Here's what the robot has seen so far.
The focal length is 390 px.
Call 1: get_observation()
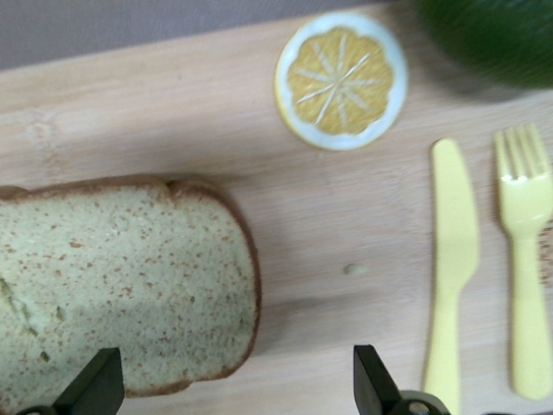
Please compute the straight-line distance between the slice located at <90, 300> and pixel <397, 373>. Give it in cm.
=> roughly 16.8cm
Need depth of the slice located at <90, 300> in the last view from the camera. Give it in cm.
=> roughly 18.0cm
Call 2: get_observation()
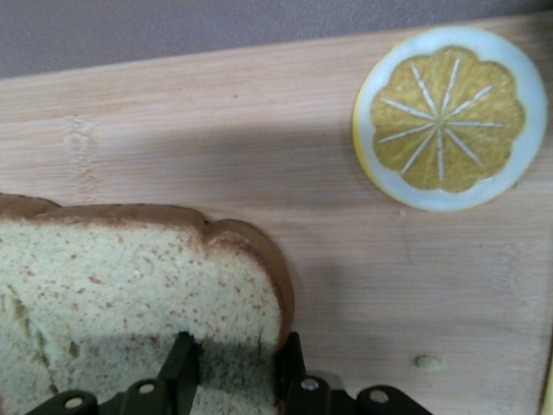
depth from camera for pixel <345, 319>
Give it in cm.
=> roughly 15.5cm
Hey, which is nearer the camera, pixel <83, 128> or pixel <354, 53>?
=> pixel <354, 53>
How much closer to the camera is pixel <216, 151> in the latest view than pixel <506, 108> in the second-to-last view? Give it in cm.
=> 3.9cm
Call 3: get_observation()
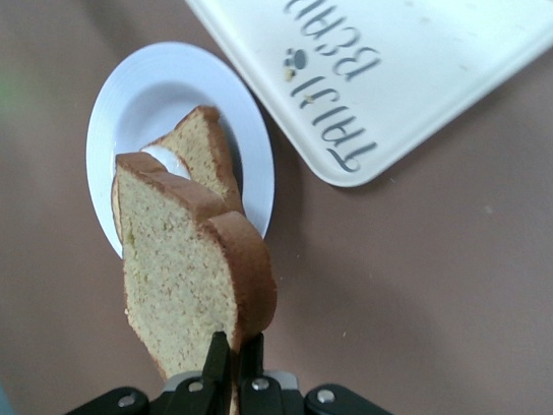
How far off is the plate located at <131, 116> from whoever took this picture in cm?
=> roughly 37.5cm
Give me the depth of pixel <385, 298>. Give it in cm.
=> roughly 29.9cm
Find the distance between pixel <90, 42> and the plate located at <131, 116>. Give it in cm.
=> roughly 12.0cm
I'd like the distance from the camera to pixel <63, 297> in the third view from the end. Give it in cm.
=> roughly 17.8cm
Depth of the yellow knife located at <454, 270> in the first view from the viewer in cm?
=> roughly 20.5cm
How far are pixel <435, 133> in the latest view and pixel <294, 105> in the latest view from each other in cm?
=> roughly 10.8cm
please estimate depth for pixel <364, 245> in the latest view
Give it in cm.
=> roughly 30.1cm
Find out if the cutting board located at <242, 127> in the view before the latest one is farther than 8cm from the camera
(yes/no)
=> yes
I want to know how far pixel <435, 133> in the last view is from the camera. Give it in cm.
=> roughly 26.5cm
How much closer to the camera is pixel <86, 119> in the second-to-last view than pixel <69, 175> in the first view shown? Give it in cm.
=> 2.9cm
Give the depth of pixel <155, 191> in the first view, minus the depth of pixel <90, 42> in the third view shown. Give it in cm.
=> -25.3cm
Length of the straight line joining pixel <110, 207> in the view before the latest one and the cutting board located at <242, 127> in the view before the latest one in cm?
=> roughly 6.3cm
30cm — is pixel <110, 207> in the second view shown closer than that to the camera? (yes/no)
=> yes
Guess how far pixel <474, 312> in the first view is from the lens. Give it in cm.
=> roughly 21.4cm
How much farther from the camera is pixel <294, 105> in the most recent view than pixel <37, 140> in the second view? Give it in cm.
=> 15.4cm
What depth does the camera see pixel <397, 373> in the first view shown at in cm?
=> roughly 22.2cm
